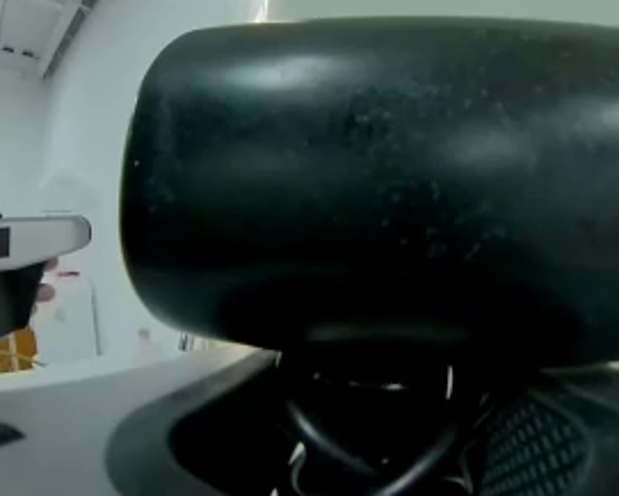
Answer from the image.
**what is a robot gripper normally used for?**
it's used for grabbing and holding things.

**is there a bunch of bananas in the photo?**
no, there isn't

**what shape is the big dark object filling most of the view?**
a fat cylinder with rounded edges

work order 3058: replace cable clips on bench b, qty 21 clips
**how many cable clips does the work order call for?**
it calls for 21 clips.

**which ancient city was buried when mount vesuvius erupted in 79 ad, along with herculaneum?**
pompeii

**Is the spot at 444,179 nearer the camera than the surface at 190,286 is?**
Yep

